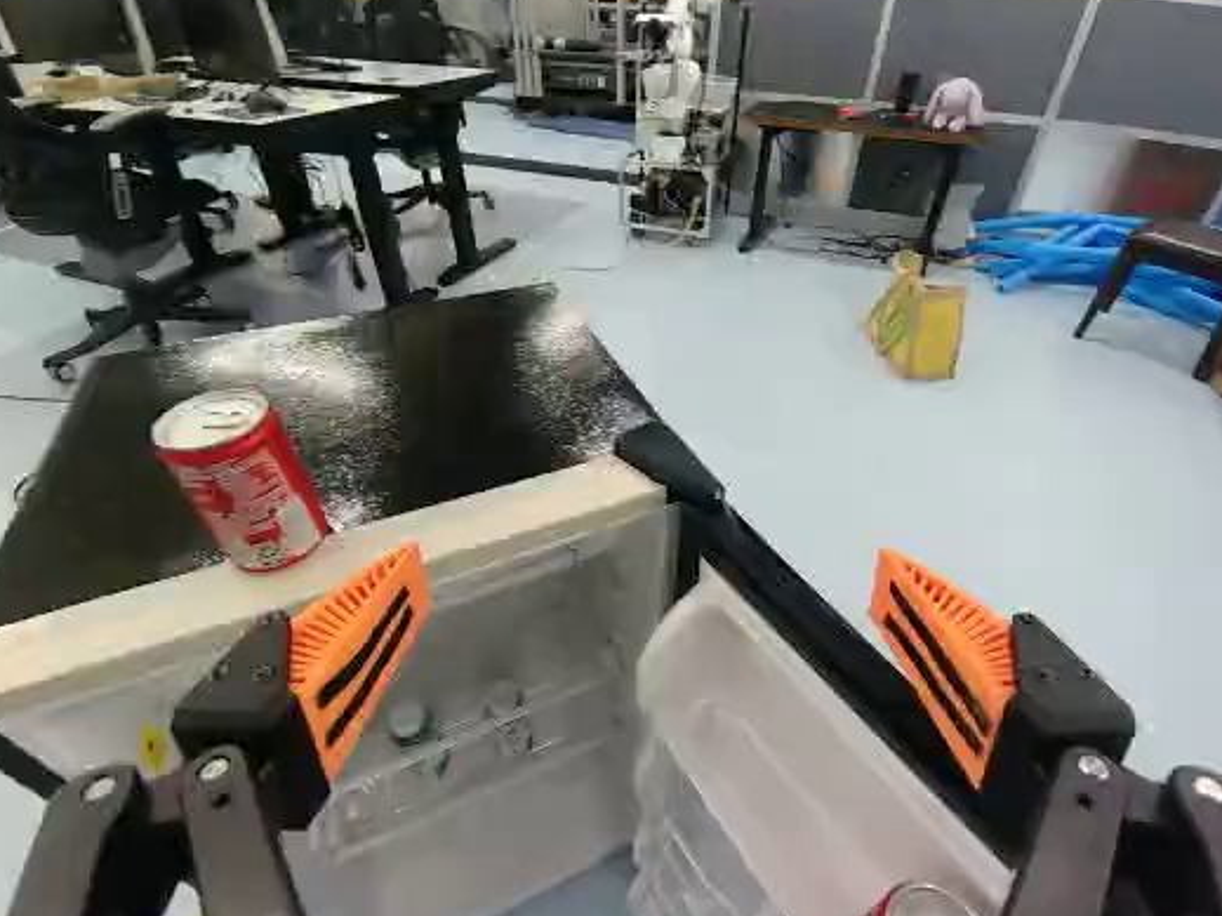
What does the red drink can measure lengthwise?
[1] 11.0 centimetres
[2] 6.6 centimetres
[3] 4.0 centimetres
1
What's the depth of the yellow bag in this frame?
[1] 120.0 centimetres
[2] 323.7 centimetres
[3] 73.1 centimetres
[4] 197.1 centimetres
4
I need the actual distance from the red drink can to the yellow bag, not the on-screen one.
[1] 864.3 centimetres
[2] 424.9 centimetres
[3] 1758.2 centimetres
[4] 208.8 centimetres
4
